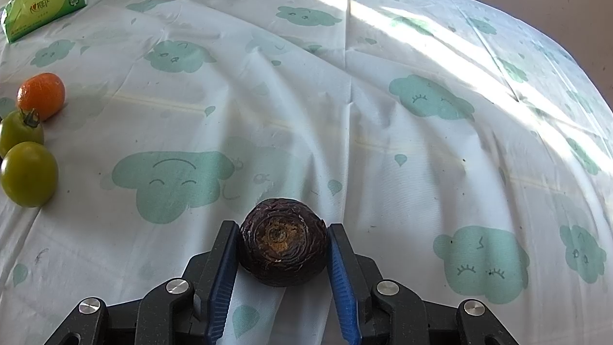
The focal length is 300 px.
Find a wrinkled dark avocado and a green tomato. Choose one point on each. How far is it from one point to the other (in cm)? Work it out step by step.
Wrinkled dark avocado: at (283, 250), depth ≈ 10.4 cm
Green tomato: at (28, 169), depth ≈ 11.0 cm
Gap in the image plane ≈ 13.2 cm
Depth gap = 11.0 - 10.4 = 0.6 cm
Total distance = sqrt(gap in the image plane^2 + depth gap^2) = sqrt(13.2^2 + 0.6^2) = 13.2 cm
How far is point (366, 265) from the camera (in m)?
0.09
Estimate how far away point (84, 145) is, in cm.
15.8
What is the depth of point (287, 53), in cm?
22.1
